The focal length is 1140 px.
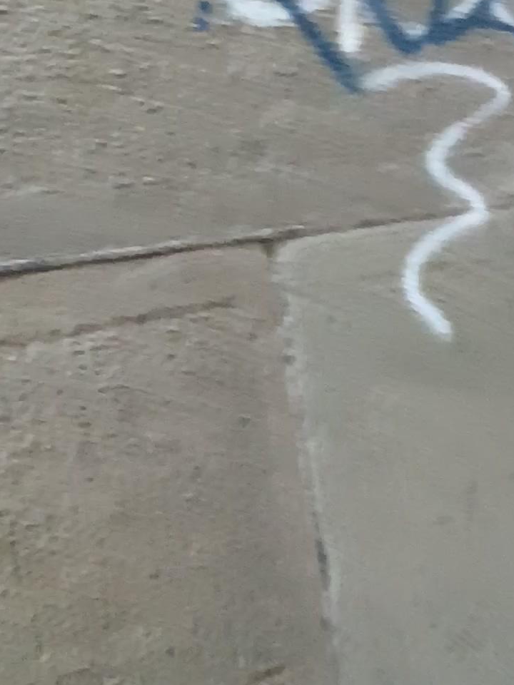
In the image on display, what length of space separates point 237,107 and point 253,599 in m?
0.55

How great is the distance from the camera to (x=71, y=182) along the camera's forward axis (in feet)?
3.79

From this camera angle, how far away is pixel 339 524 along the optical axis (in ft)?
4.52

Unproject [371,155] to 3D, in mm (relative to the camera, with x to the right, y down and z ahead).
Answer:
(142, -232, 1400)

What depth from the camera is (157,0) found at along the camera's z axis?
1.22 m

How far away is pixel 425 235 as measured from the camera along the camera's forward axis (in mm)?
1462

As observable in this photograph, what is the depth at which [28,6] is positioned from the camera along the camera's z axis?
3.70 feet

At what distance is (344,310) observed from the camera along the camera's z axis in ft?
4.53

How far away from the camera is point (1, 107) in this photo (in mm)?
1110

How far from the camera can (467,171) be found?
4.95 feet

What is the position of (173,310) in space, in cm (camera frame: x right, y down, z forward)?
(-9, -3, 123)

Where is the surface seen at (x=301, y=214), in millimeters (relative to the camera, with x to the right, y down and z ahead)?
(54, -153, 1357)

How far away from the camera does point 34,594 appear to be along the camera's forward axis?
112 cm
